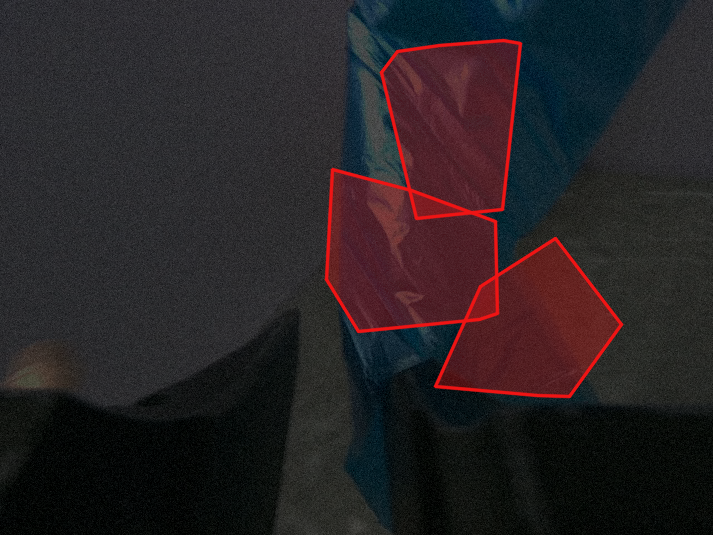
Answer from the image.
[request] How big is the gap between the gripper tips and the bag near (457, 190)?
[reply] ~2.4 inches.
